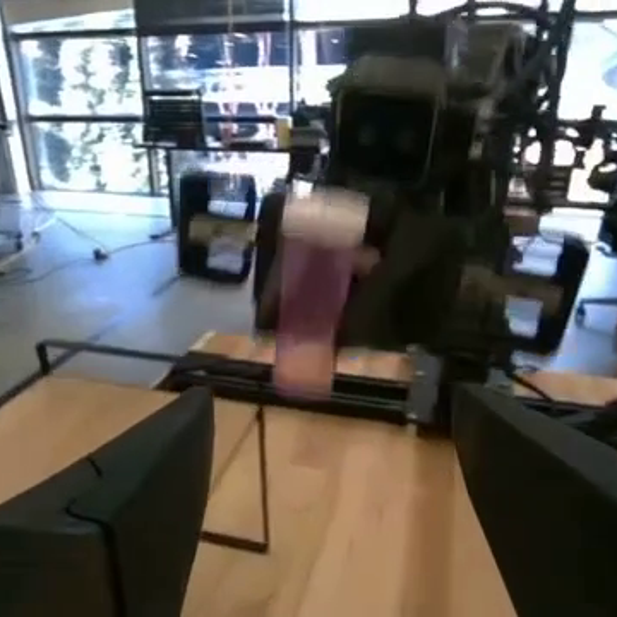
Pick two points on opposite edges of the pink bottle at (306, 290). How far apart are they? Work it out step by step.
True size ~ 2.1 cm
Opposite edges: (281, 286), (345, 298)
Size in pixels = sqrt((345 - 281)**2 + (298 - 286)**2) = 65 px
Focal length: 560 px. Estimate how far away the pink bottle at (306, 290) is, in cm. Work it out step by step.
Depth = focal length * true size / size in pixels = 560 * 2.1 / 65 = 18.1 cm
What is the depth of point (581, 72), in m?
3.807
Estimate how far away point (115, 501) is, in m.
0.062
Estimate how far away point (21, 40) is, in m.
4.358
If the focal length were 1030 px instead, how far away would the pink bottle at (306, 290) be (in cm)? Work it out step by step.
Depth = focal length * true size / size in pixels = 1030 * 2.1 / 65 = 33.3 cm
